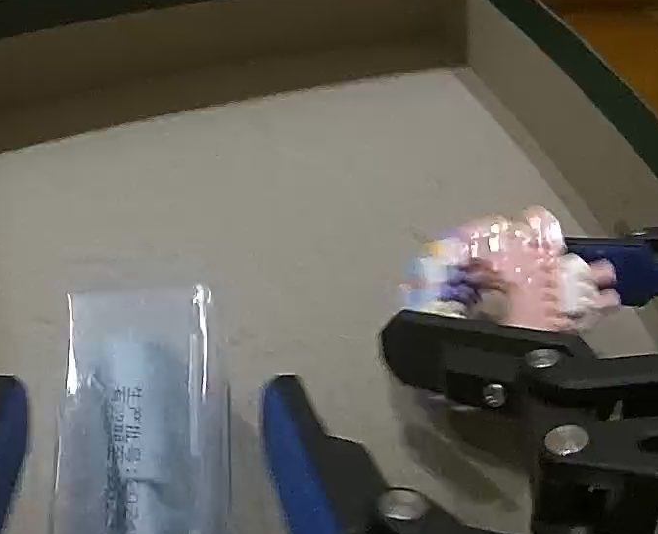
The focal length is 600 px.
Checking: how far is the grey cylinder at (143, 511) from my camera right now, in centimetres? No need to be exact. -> About 9cm
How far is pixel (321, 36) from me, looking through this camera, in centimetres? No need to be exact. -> About 25cm
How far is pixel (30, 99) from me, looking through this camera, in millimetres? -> About 202mm
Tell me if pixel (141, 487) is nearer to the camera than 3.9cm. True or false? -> False
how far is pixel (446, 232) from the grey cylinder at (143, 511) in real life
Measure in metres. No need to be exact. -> About 0.15m
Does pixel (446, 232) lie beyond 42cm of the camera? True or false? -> False
